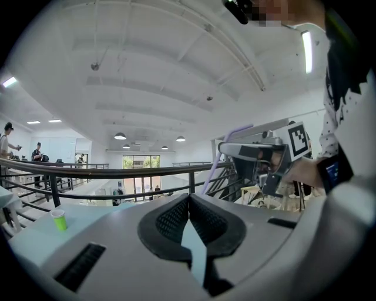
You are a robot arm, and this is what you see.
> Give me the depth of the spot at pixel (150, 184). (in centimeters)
Approximately 725.9 centimeters
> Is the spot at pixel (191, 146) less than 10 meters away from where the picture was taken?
Yes
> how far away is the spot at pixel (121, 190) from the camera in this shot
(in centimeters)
Approximately 626.0 centimeters
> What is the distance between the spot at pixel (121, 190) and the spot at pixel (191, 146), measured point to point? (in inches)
Approximately 278.5 inches
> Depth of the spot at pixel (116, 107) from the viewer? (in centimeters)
Approximately 331.9 centimeters
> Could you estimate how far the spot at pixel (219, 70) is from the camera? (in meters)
Approximately 2.138 meters
